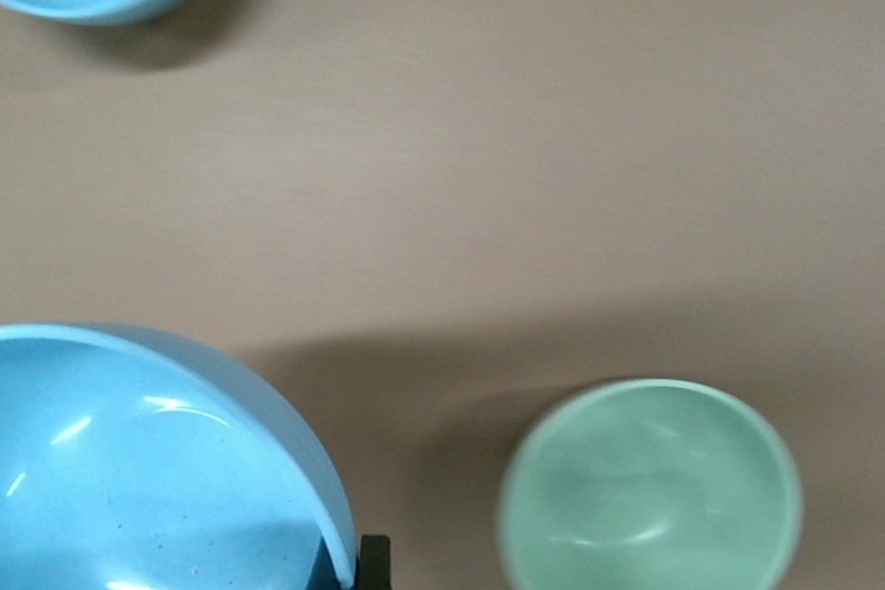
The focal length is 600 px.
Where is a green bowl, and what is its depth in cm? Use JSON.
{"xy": [652, 502], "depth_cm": 32.1}
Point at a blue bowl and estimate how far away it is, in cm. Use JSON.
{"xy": [103, 482], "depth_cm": 18.4}
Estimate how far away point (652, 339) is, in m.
0.31
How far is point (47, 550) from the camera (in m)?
0.18
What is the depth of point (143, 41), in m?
0.30
